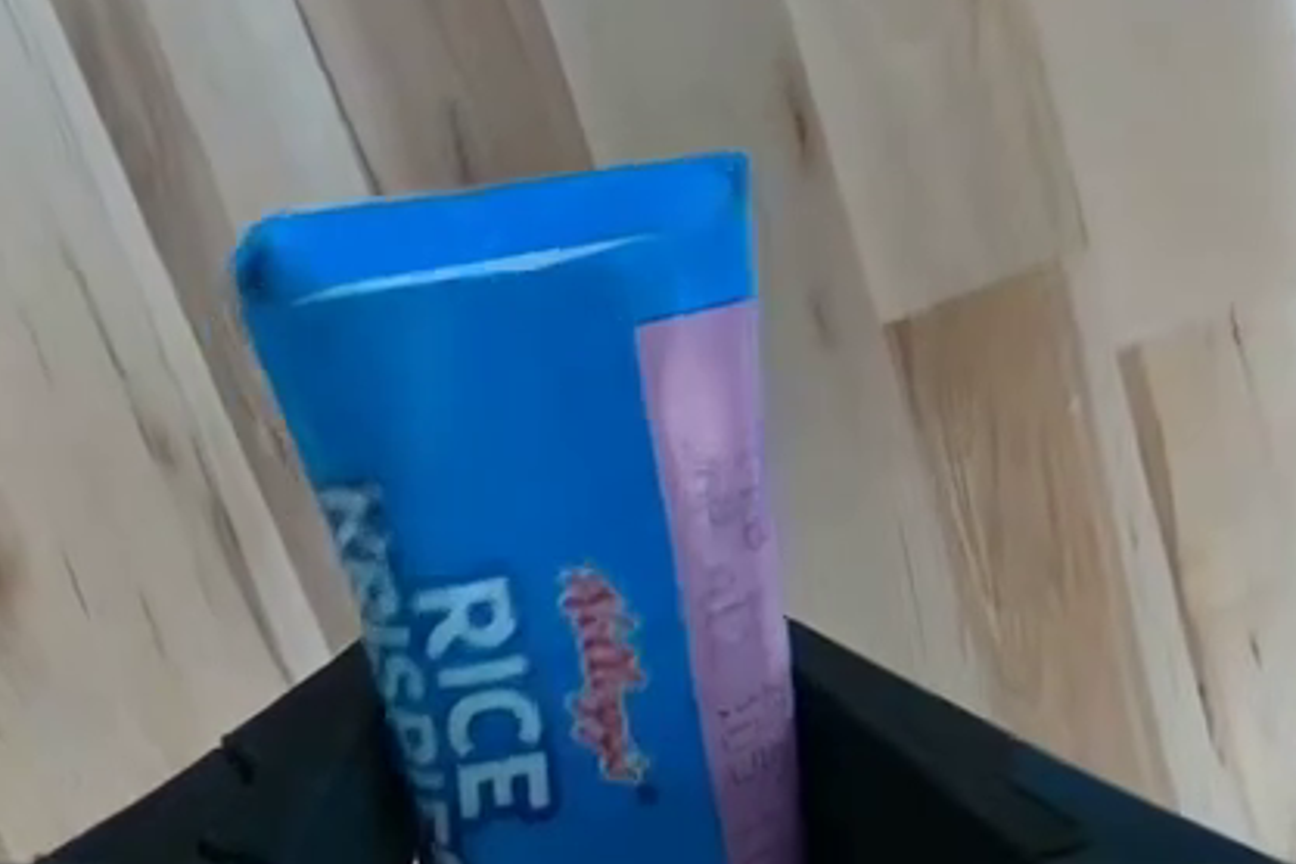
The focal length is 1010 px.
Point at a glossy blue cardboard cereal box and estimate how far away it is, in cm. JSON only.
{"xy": [508, 327], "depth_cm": 7.2}
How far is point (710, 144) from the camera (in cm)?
19.7
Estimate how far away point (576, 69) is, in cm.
19.5
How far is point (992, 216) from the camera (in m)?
0.200
